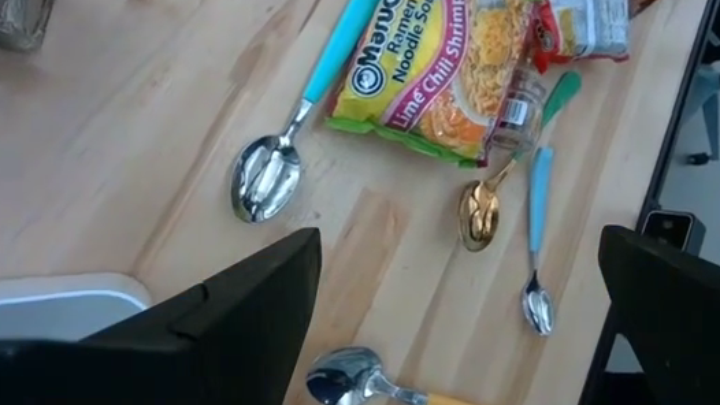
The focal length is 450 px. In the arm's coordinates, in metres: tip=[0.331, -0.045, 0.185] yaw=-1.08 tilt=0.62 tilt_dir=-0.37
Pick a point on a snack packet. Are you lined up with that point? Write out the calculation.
Snack packet: pixel (425, 82)
Going straight down, the gripper lands at: (291, 207)
Offset right in the picture ≈ 0.076 m
Offset up in the picture ≈ 0.080 m
Picture right, in the arm's axes = (cos(yaw), sin(yaw)) = (cos(-1.08), sin(-1.08)) = (0.471, -0.882)
Picture up, in the arm's axes = (-sin(yaw), cos(yaw)) = (0.882, 0.471)
Move = offset right × picture right + offset up × picture up = 0.076 × (0.471, -0.882) + 0.080 × (0.882, 0.471) = (0.106, -0.029) m
Goal = tip + move = (0.331, -0.045) + (0.106, -0.029) = (0.437, -0.074) m
Length of the move = √(0.106² + (-0.029)²) = 0.110 m
Lined up (within 0.02 m)? 0.110 ≥ 0.02, so no
